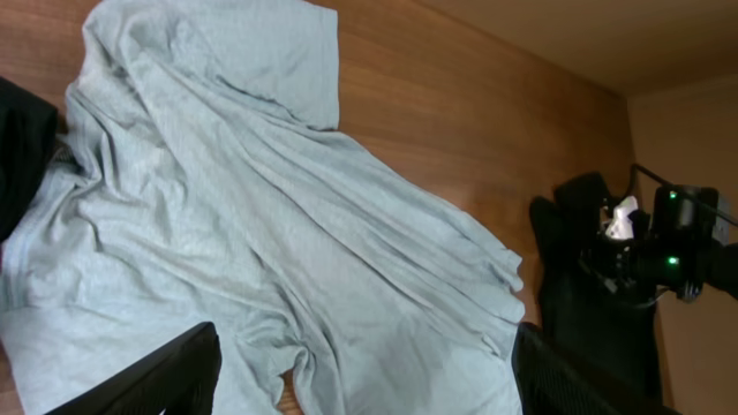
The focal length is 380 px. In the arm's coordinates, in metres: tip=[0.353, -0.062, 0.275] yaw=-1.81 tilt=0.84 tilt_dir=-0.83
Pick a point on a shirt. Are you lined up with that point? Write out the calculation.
Shirt: pixel (288, 231)
Spot straight below the gripper: (198, 301)
Gap right in the image ≈ 0.081 m
Gap up in the image ≈ 0.071 m
Image right, in the arm's axes = (cos(yaw), sin(yaw)) = (cos(-1.81), sin(-1.81)) = (-0.237, -0.972)
Image up, in the arm's axes = (-sin(yaw), cos(yaw)) = (0.972, -0.237)
Move = gap right · image right + gap up · image up = 0.081 · (-0.237, -0.972) + 0.071 · (0.972, -0.237) = (0.050, -0.096) m
Target = tip + move = (0.353, -0.062) + (0.050, -0.096) = (0.403, -0.158) m
Distance to move = √(0.050² + (-0.096)²) = 0.108 m
Lined up (within 0.02 m)? 0.108 ≥ 0.02, so no
